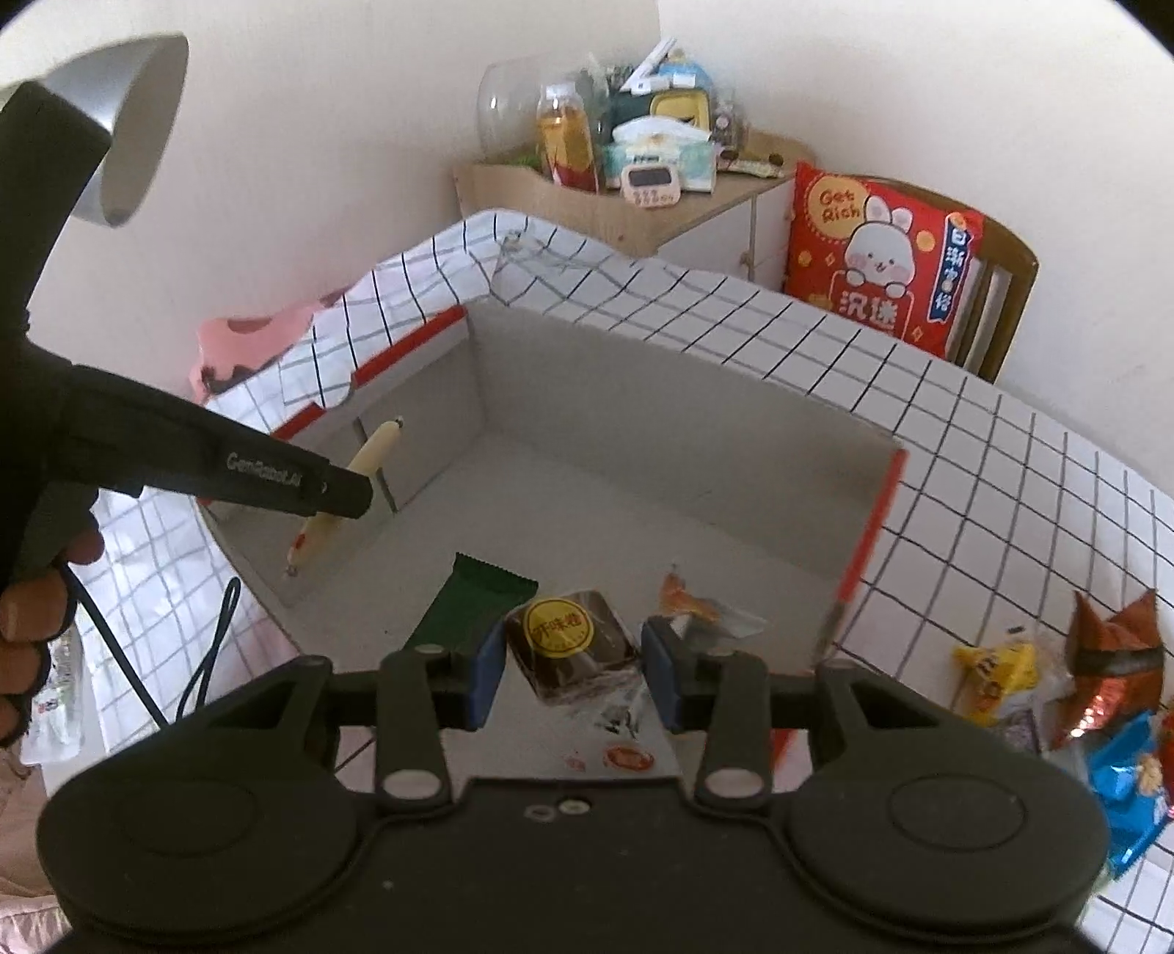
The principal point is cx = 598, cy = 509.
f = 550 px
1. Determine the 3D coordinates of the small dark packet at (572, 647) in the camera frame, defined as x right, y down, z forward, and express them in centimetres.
[-0.1, 3.6, 13.1]
